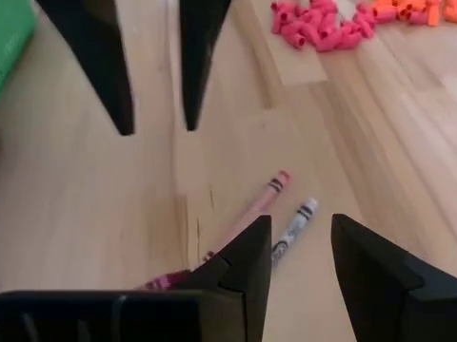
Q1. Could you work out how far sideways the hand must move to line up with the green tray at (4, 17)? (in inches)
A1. 9.3 inches left

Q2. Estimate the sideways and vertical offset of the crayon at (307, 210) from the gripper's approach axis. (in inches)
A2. 0.3 inches right and 1.3 inches down

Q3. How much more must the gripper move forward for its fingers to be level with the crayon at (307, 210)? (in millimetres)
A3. ~76 millimetres

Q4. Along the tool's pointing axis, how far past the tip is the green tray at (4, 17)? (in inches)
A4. ~7.5 inches

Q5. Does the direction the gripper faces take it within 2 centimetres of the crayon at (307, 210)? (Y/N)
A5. N

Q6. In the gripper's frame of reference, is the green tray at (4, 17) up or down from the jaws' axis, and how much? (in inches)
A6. 3.4 inches up

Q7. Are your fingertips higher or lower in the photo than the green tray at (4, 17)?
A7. lower

